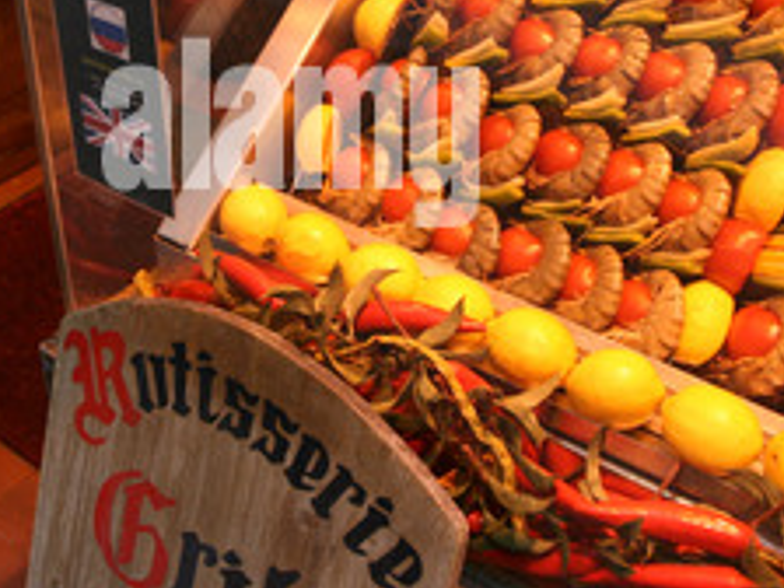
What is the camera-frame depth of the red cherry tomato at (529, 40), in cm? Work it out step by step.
Edge pixels: (532, 15), (532, 58)
True size across the line of sight ≈ 6.2 cm
Size in pixels = 58 - 15 = 43 px
Focal length ≈ 1160 px
Depth = focal length × true size / size in pixels = 1160 × 6.2 / 43 = 167.3 cm
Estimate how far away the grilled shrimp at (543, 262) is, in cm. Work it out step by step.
Edge pixels: (534, 219), (534, 304)
True size across the line of sight ≈ 11.1 cm
Size in pixels = 304 - 219 = 85 px
Depth = focal length × true size / size in pixels = 1160 × 11.1 / 85 = 151.5 cm
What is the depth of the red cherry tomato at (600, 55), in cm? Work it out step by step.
Edge pixels: (575, 56), (621, 56)
True size across the line of sight ≈ 6.5 cm
Size in pixels = 621 - 575 = 46 px
Depth = focal length × true size / size in pixels = 1160 × 6.5 / 46 = 163.9 cm
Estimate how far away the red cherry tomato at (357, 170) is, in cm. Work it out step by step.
Edge pixels: (327, 177), (376, 177)
True size across the line of sight ≈ 7.1 cm
Size in pixels = 376 - 327 = 49 px
Depth = focal length × true size / size in pixels = 1160 × 7.1 / 49 = 168.1 cm
